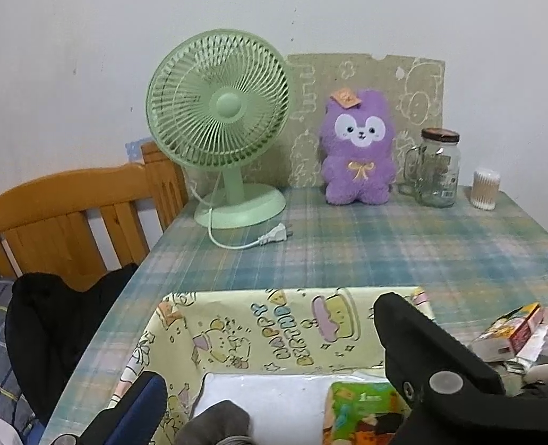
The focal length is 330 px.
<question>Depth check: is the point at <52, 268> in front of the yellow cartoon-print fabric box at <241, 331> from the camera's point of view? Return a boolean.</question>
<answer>False</answer>
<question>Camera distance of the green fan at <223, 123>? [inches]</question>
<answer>17.5 inches.</answer>
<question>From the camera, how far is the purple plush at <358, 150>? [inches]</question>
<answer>22.0 inches.</answer>
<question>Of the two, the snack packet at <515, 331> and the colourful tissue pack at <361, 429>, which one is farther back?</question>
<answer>The snack packet.</answer>
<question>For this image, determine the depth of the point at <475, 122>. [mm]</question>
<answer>592 millimeters.</answer>
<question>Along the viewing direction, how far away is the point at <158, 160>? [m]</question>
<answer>0.659 meters.</answer>
